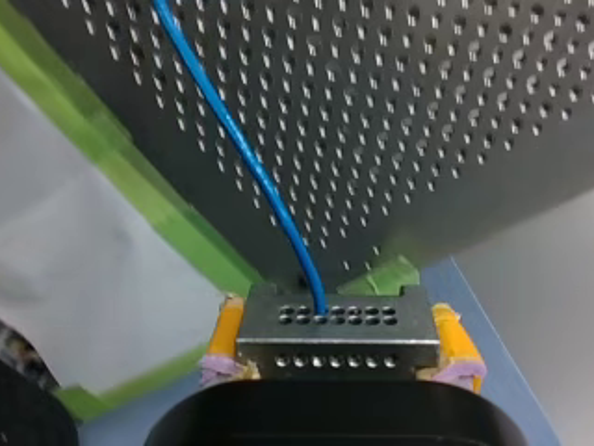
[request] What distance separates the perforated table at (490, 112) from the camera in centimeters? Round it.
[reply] 37 centimeters
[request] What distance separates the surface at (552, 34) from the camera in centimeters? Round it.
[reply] 33 centimeters
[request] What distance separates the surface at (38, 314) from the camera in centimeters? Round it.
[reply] 59 centimeters
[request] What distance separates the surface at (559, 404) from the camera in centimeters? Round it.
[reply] 71 centimeters
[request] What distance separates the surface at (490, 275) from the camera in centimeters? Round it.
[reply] 61 centimeters
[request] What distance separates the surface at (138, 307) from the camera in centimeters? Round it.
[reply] 53 centimeters
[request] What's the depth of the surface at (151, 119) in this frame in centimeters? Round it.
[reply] 40 centimeters
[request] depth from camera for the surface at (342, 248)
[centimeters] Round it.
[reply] 45 centimeters
